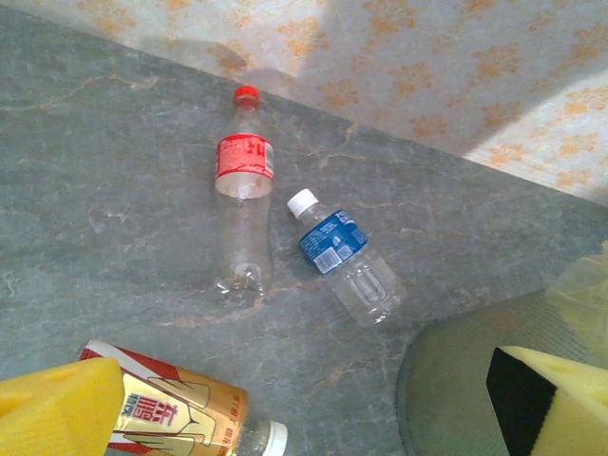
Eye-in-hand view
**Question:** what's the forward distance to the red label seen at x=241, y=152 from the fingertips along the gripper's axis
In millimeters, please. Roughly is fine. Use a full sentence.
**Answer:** The red label seen at x=241, y=152 lies ahead of the gripper tips, along the gripper axis, by 308 millimetres.

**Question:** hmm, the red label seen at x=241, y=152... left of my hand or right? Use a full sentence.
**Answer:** The lateral correction needed for the red label seen at x=241, y=152 is to the left.

